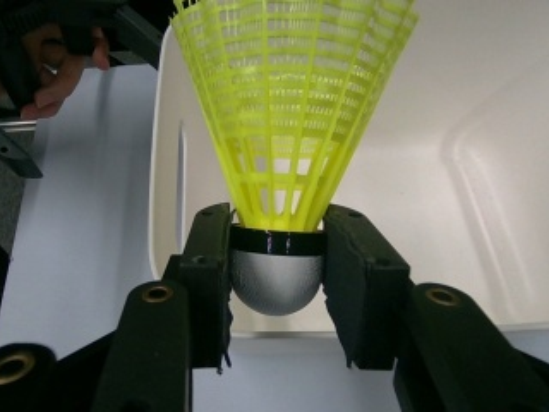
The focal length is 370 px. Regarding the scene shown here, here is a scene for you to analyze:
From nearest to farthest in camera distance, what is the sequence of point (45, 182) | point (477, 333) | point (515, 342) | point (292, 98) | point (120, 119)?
1. point (477, 333)
2. point (292, 98)
3. point (515, 342)
4. point (45, 182)
5. point (120, 119)

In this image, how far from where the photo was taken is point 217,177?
274mm

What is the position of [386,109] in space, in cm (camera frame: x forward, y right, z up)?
(30.5, 8.8, 7.7)

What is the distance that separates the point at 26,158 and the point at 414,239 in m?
0.269

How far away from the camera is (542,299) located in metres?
0.275

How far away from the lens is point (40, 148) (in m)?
0.326

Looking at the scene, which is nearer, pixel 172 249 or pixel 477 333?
pixel 477 333

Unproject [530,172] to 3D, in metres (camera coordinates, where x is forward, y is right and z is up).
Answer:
(0.288, 0.185, 0.024)

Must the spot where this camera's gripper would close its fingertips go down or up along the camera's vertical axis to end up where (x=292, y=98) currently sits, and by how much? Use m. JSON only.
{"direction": "up", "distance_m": 0.030}

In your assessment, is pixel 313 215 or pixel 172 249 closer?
pixel 313 215

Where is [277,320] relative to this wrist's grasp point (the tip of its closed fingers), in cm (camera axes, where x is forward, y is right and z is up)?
(15.7, 0.3, -7.5)

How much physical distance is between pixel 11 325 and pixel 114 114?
20.2cm

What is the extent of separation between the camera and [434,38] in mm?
254

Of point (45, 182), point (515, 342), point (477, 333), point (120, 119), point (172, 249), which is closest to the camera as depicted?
point (477, 333)

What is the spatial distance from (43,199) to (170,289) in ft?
0.977

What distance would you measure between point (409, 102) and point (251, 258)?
10.13 inches

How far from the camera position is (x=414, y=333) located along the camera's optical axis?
0.066 metres

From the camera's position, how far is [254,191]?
0.089m

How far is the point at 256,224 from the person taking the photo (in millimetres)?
91

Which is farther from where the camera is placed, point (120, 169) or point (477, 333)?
point (120, 169)

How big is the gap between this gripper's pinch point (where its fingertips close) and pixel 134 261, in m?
0.209

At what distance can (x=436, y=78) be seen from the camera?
0.930ft

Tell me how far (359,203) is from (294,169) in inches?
9.34

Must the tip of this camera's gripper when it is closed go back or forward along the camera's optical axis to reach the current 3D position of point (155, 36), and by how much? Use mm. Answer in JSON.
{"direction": "forward", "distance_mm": 99}

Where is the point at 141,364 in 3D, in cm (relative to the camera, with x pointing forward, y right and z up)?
(5.0, -1.8, -2.2)

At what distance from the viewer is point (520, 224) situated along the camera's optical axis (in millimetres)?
297

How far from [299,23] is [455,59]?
0.777 feet
